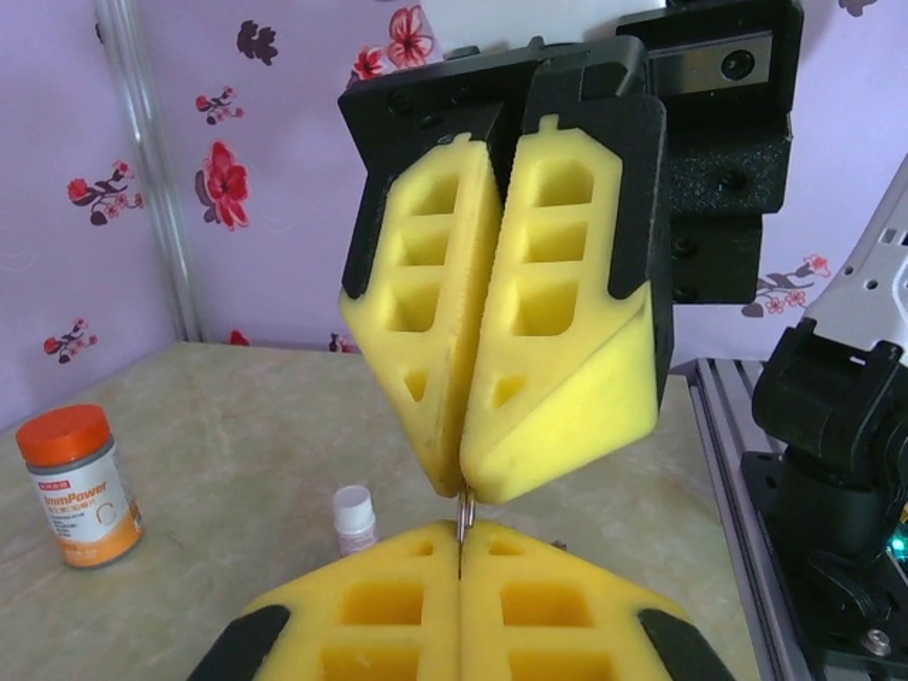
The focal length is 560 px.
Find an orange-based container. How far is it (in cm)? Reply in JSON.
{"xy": [67, 446], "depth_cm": 36.3}
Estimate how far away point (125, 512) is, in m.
0.404
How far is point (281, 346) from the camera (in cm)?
85.2
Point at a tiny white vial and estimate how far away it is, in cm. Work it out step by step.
Position in the image: (355, 517)
Edge pixels: (335, 523), (373, 516)
Size in the image = √((373 - 335)² + (523 - 516)²) = 39 px
Actual size ≈ 2.5 cm
Distance = focal length × actual size / size in the image = 560 × 2.5 / 39 = 35.9 cm
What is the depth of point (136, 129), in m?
0.750
